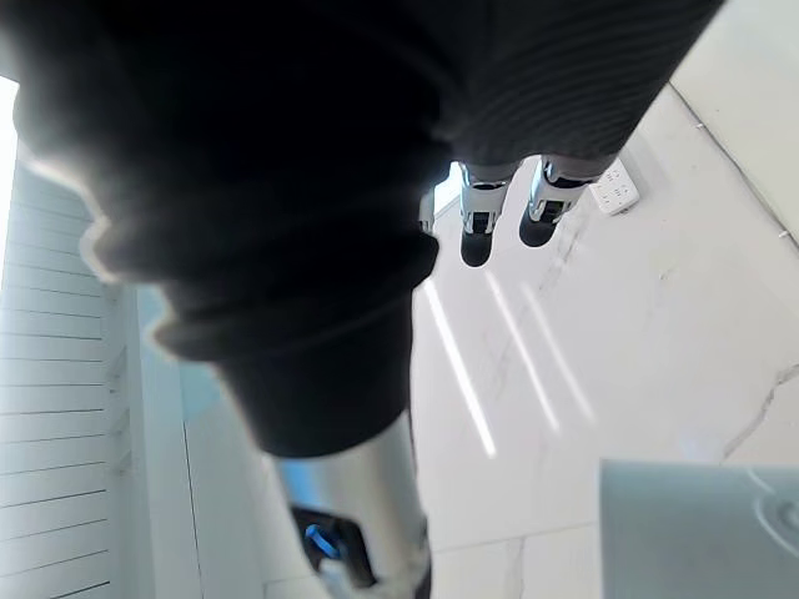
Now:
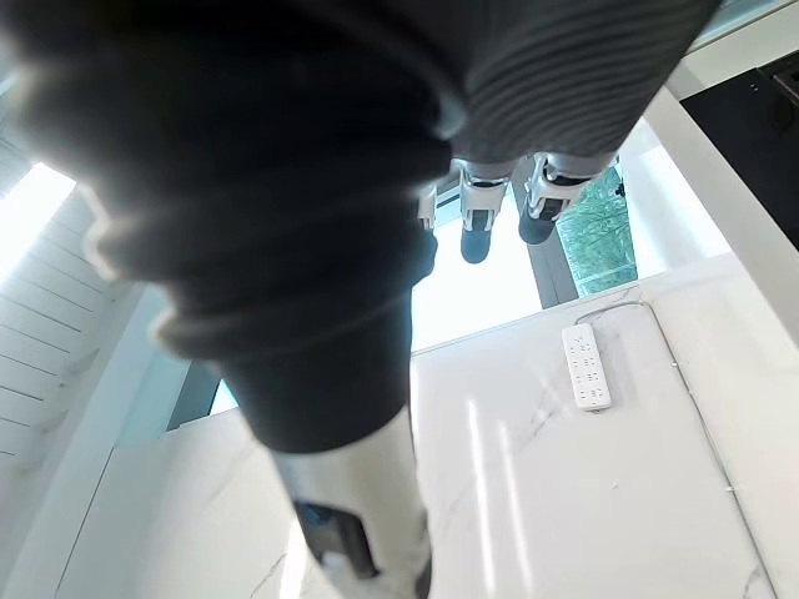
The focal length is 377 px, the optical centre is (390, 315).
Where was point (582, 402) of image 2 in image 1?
[607, 207]
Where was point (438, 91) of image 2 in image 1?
on the gripper
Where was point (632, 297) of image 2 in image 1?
hidden
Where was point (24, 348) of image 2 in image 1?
[60, 372]
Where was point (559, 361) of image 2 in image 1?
hidden
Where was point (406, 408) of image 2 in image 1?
on the gripper
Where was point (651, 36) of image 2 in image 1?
on the gripper
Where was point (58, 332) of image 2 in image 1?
[82, 346]
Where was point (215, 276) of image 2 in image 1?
on the gripper
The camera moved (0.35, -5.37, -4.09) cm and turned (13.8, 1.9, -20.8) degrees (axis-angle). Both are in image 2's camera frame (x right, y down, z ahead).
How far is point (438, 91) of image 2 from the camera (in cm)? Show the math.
Same point in image 1: it moves with the camera, so can't triangulate
Depth by eye: about 5.6 cm
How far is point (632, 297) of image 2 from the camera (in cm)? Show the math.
Same point in image 1: hidden, so can't triangulate
Depth by eye: about 75.0 cm
